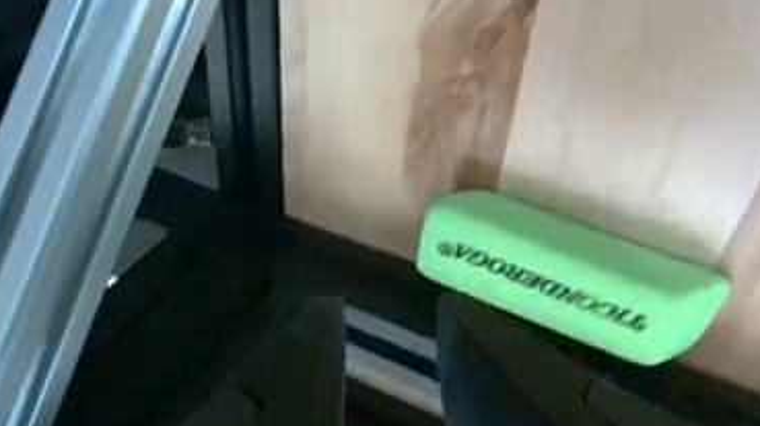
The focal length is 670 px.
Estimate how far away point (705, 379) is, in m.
0.14
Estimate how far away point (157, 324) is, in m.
0.15
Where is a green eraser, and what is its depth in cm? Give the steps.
Position in the image: (618, 295)
Endpoints: (424, 226), (705, 328)
Apparent span = sqrt((705 - 424)^2 + (328 - 226)^2) = 299 px
Physical span: about 5.8 cm
Depth = focal length * physical span / apparent span = 670 * 5.8 / 299 = 13.0 cm
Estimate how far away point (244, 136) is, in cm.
17.1
